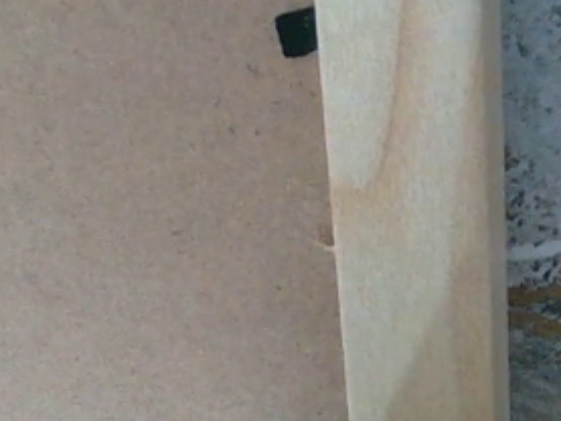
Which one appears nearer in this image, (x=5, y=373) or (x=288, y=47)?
(x=288, y=47)

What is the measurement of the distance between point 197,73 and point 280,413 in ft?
0.139

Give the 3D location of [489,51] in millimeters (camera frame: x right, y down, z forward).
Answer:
(20, -15, 74)

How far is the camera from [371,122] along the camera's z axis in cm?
7.7

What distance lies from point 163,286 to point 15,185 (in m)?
0.023

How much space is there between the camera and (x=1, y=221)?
10.9 centimetres

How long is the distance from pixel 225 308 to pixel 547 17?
0.051 metres

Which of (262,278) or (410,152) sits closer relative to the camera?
(410,152)

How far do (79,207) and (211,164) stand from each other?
19 millimetres

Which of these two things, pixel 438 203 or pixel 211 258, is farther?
pixel 211 258

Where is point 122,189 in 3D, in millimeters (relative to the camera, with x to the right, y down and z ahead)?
(-19, -2, 101)

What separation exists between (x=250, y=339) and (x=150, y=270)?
15 millimetres

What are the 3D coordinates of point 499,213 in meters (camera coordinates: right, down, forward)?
(0.022, 0.000, 0.076)

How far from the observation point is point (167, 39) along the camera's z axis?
0.096m

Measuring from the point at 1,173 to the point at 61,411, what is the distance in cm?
3.3

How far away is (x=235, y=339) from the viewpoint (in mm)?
100

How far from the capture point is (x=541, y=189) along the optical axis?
8.3 cm

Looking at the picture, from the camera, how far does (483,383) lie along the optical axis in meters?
0.076

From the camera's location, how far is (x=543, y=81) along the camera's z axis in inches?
3.19

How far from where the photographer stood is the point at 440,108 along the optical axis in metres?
0.074

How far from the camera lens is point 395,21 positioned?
0.075m
